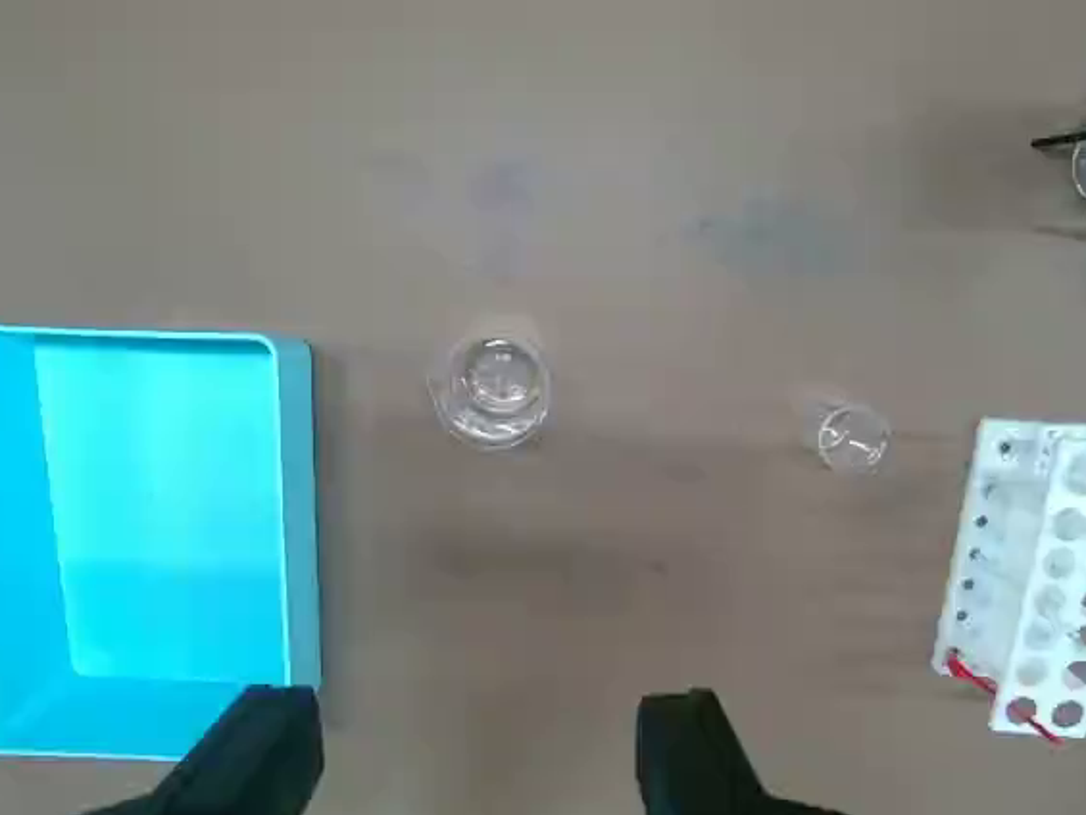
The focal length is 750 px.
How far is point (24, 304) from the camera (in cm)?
58.5
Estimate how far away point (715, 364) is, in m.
0.58
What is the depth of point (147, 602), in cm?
64.5
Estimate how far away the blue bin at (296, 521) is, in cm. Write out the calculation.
True size ≈ 33.8 cm
Edges: (114, 331), (123, 758)
Apparent size = √((123 − 114)² + (758 − 331)²) = 427 px
Distance = focal length × true size / apparent size = 750 × 33.8 / 427 = 59.4 cm
